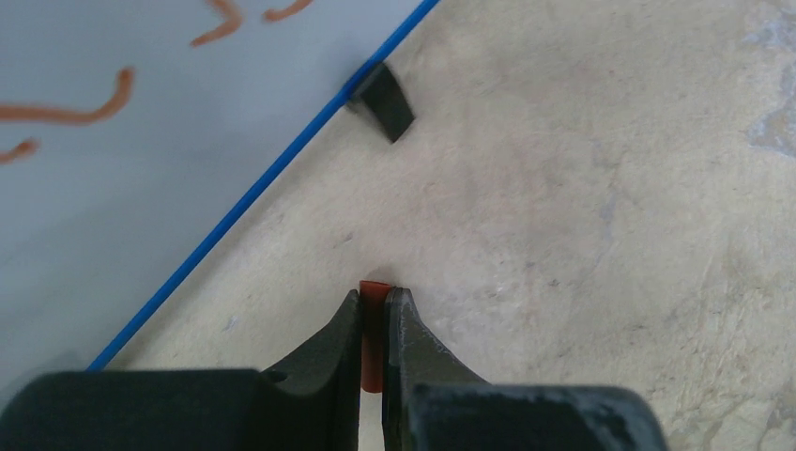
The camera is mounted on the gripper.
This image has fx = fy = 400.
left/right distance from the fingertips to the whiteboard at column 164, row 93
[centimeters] Best guess: 3.7 cm left.
